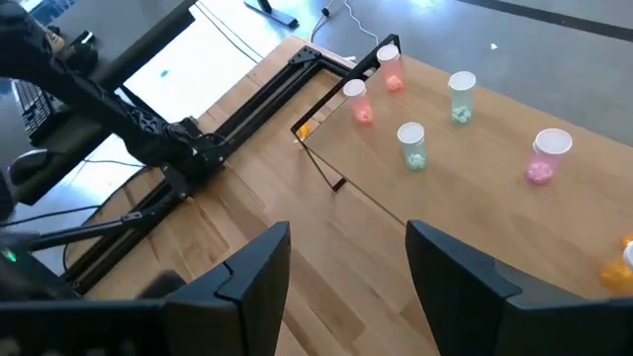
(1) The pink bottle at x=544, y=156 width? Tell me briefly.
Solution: Around 2.3 centimetres across.
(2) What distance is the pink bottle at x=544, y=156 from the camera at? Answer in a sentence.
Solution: The depth is 28.0 centimetres.
